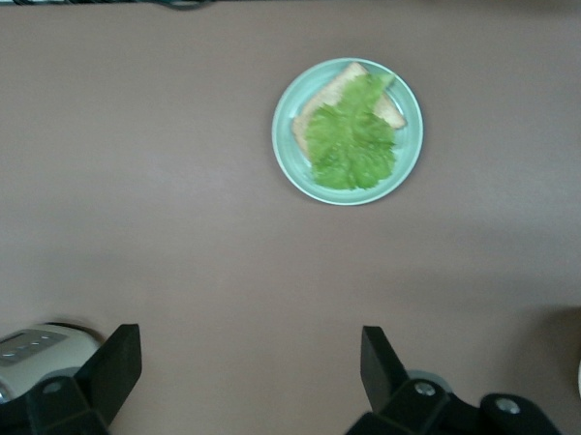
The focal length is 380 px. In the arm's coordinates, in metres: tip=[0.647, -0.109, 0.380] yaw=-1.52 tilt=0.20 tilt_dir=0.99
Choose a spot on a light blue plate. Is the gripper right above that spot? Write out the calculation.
Light blue plate: at (293, 163)
Where the gripper would land: (310, 257)
Gap right in the image ≈ -0.020 m
Gap up in the image ≈ 0.133 m
Image right, in the arm's axes = (cos(yaw), sin(yaw)) = (cos(-1.52), sin(-1.52)) = (0.051, -0.999)
Image up, in the arm's axes = (-sin(yaw), cos(yaw)) = (0.999, 0.051)
Move = gap right · image right + gap up · image up = -0.020 · (0.051, -0.999) + 0.133 · (0.999, 0.051) = (0.132, 0.027) m
Target = tip + move = (0.647, -0.109) + (0.132, 0.027) = (0.779, -0.082) m
Length of the move = √(0.132² + 0.027²) = 0.135 m
Lined up (within 0.02 m)? 0.135 ≥ 0.02, so no
